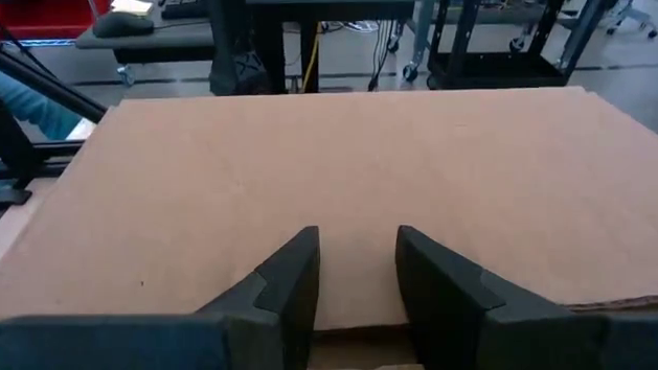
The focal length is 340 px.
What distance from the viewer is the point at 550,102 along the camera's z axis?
0.169m

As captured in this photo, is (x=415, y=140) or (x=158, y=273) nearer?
(x=158, y=273)

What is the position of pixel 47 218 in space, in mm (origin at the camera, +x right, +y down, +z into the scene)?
(-95, 12, 114)

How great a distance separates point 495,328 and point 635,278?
0.080 metres

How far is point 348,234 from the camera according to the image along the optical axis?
0.112m

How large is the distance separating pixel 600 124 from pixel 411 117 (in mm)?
88

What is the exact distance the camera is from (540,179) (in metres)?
0.131

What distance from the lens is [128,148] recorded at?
0.467ft

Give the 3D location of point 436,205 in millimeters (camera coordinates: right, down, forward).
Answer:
(38, 7, 121)

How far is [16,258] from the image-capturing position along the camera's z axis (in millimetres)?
103

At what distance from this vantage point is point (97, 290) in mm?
96

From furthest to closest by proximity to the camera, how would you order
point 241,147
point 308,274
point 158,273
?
1. point 241,147
2. point 158,273
3. point 308,274

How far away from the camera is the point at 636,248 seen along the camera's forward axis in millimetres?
108

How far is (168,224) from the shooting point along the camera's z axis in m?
0.113

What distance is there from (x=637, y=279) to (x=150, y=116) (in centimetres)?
19.8

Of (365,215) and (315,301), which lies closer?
(315,301)

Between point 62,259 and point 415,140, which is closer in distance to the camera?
point 62,259

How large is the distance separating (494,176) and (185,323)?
0.127 metres

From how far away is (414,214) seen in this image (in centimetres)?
11.8

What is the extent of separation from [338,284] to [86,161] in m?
0.114

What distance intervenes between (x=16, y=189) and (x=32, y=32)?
2.345 metres

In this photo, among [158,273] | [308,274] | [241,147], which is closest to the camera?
[308,274]

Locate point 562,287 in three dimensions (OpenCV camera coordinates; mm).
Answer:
(69, 30, 99)
